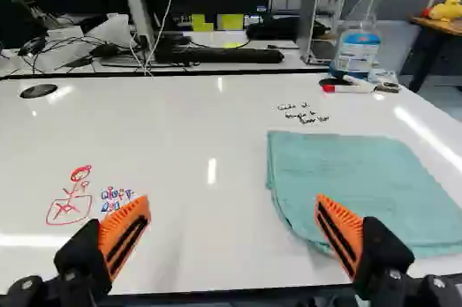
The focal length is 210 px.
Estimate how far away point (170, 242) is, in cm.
24.3
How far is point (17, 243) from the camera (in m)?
0.24
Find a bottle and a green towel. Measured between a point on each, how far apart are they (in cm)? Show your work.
Bottle: pixel (358, 44), depth: about 56.7 cm
Green towel: pixel (374, 175), depth: about 32.0 cm
Difference in the image plane: about 35.5 cm
Depth difference = 56.7 - 32.0 = 24.7 cm
Distance = sqrt(difference in the image plane^2 + depth difference^2) = sqrt(35.5^2 + 24.7^2) = 43.2 cm
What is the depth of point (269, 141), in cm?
37.8
